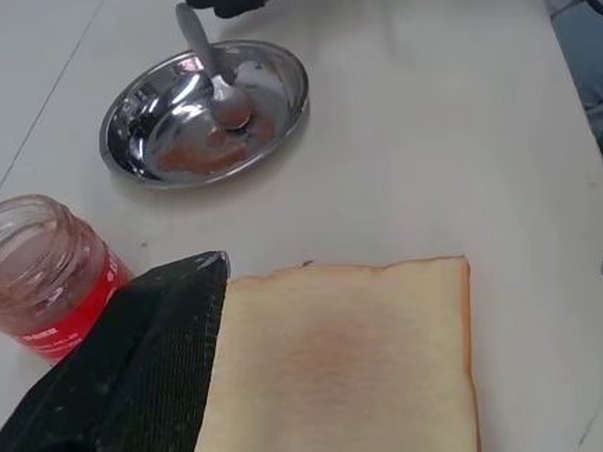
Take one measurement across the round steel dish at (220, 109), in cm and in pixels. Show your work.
True span ≈ 13.9 cm
Edges: (101, 150), (307, 81)
Span in pixels = √((307 − 101)² + (150 − 81)²) = 217 px
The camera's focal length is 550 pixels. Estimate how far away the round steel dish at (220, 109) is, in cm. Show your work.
Distance = focal length × true span ÷ span in pixels = 550 × 13.9 ÷ 217 = 35.2 cm
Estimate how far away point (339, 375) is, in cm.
23.8
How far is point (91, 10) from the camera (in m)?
0.53
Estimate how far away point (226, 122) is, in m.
0.37
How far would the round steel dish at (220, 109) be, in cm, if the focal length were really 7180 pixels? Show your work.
Distance = focal length × true span ÷ span in pixels = 7180 × 13.9 ÷ 217 = 459.9 cm
